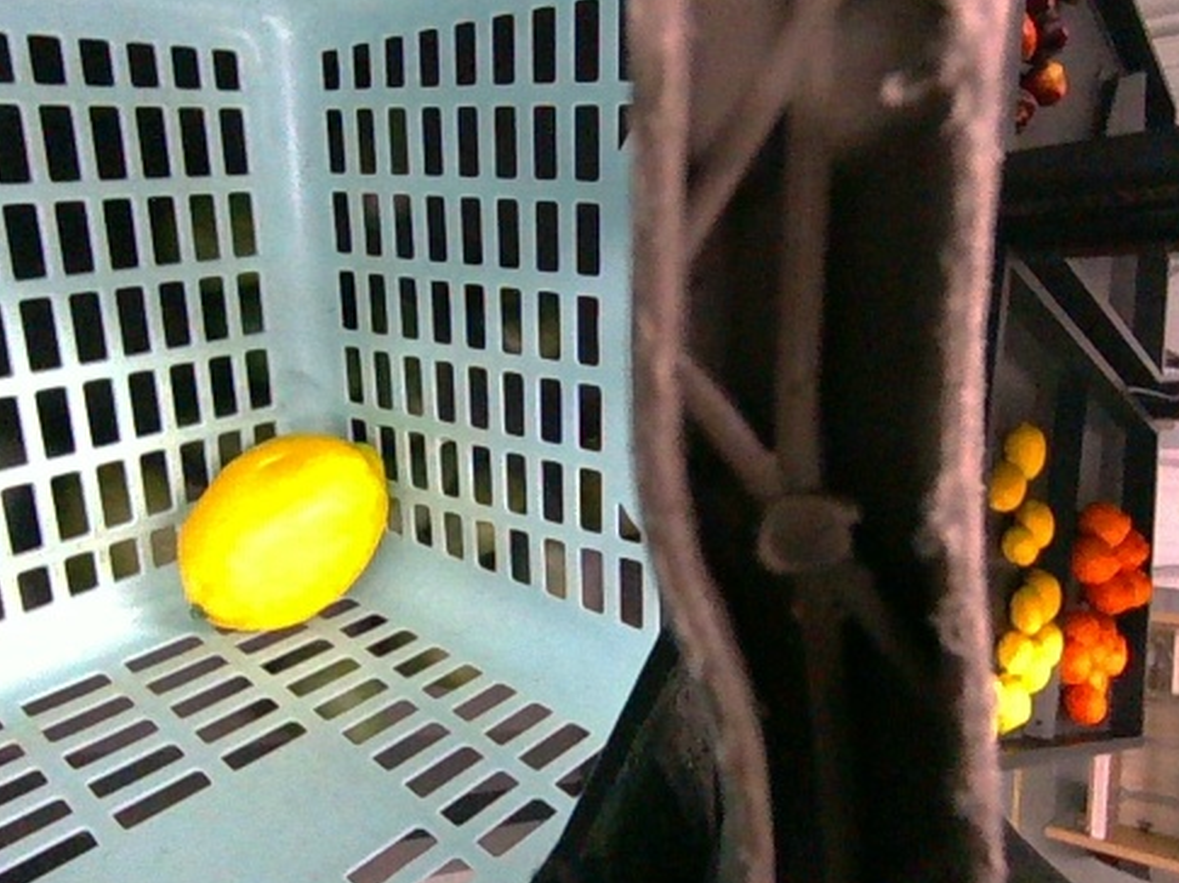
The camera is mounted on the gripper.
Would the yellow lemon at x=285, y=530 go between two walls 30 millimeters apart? No.
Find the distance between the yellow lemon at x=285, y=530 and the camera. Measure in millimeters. 308
